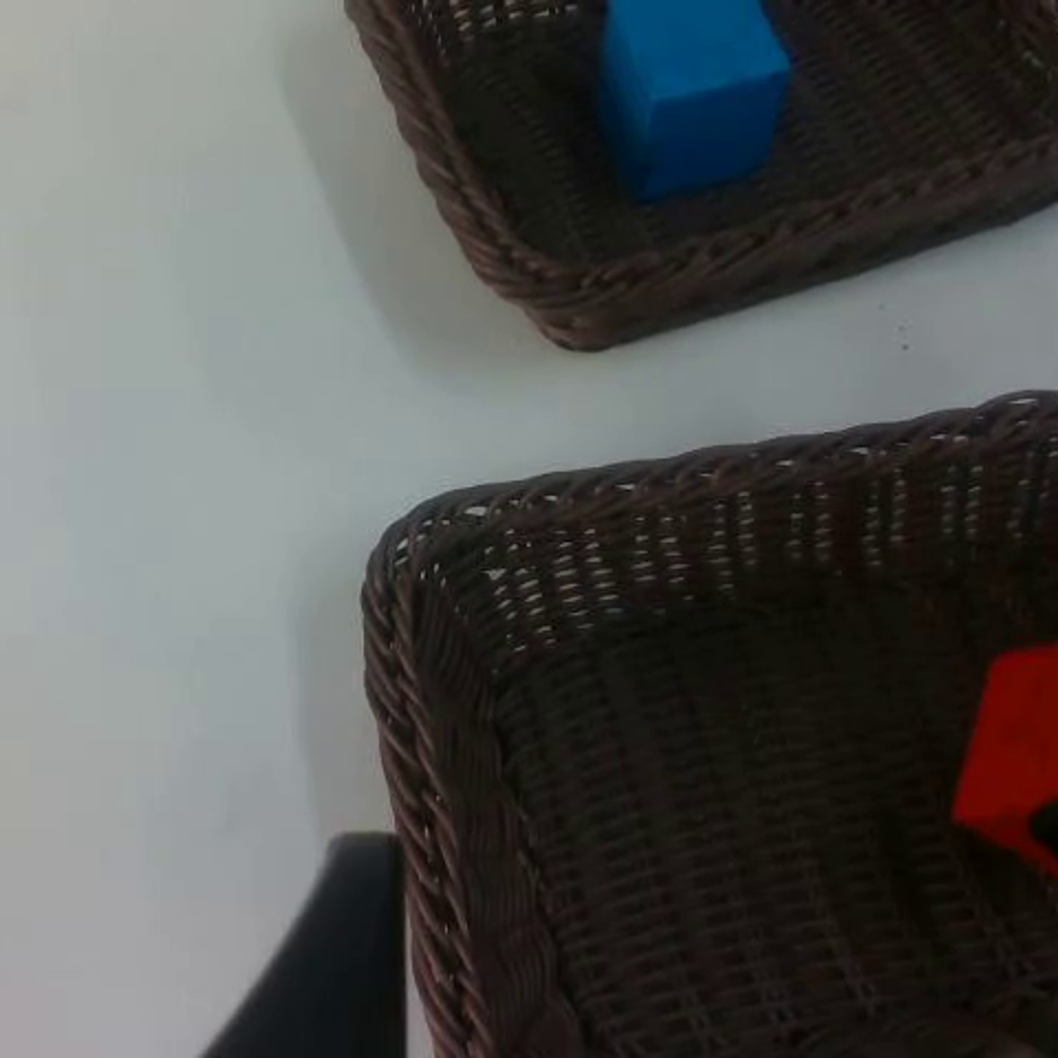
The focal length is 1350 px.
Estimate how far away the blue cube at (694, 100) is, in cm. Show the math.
Real size ≈ 6.5 cm
Edges: (600, 100), (783, 100)
Size in pixels = 783 - 600 = 183 px
Distance from the camera = focal length · real size / size in pixels = 1350 · 6.5 / 183 = 48.0 cm
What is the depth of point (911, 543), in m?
0.42
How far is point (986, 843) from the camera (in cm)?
39.3
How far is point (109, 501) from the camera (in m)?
0.47
